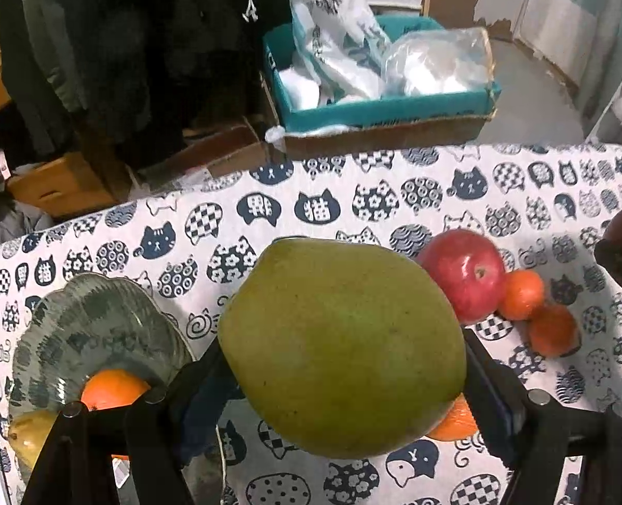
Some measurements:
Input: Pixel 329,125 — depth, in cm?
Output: Looks like 39.1 centimetres.
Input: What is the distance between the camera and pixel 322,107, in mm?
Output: Looks like 364 millimetres.
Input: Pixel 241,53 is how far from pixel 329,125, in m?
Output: My estimate is 0.205 metres.
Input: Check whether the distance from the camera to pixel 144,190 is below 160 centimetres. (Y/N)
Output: Y.
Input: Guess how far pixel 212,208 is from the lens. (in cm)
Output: I'd say 25.7 centimetres.
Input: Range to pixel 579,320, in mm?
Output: Roughly 219 millimetres.
